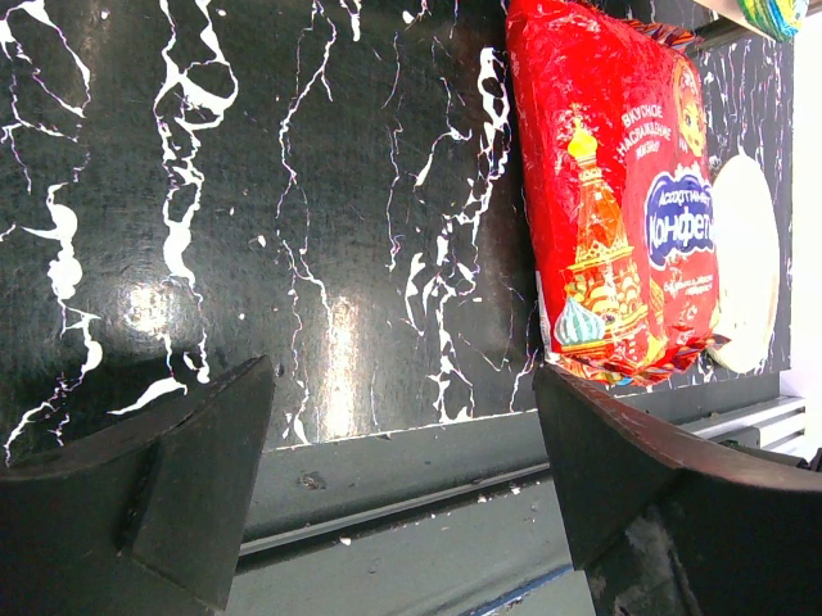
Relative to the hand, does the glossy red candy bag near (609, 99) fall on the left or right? right
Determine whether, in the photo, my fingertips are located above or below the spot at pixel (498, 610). above
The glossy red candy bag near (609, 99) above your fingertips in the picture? yes
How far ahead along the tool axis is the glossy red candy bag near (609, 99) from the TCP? 17.5 centimeters
